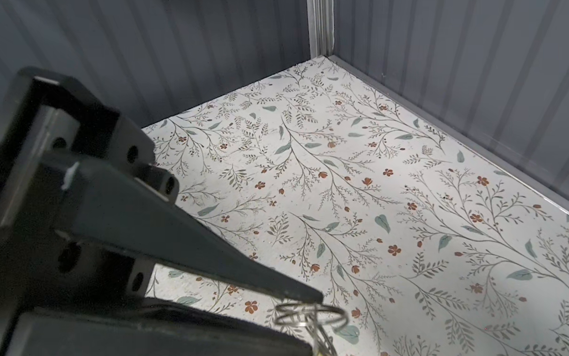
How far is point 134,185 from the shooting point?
0.311 ft

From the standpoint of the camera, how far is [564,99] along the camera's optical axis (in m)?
0.413

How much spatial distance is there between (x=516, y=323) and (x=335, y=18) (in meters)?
0.711

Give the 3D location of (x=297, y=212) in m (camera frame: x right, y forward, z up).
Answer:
(0.021, 0.489, -0.050)

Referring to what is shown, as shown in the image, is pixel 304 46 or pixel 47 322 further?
pixel 304 46

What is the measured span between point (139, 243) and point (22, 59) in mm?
670

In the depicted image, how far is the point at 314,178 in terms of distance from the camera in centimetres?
53.2

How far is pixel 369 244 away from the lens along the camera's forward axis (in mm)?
430

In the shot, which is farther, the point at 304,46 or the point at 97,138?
the point at 304,46

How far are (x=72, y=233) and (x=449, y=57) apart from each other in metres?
0.618

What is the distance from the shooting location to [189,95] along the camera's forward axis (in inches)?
30.25

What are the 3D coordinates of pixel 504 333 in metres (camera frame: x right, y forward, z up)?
(0.248, 0.326, -0.163)

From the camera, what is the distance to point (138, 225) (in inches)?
3.64

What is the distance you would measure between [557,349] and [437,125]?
38.2cm

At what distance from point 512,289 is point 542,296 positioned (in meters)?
0.034

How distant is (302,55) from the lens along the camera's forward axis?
86.0cm

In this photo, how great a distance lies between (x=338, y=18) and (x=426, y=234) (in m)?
0.573

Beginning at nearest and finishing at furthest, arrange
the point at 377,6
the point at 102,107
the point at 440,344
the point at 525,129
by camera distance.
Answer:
1. the point at 102,107
2. the point at 440,344
3. the point at 525,129
4. the point at 377,6

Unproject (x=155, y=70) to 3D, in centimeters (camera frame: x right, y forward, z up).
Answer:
(-26.2, 70.6, 20.4)

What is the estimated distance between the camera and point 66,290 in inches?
3.85

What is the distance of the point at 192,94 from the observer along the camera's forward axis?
77.1 cm

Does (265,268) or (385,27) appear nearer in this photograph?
(265,268)

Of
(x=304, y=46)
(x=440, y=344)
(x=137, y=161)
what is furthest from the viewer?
(x=304, y=46)
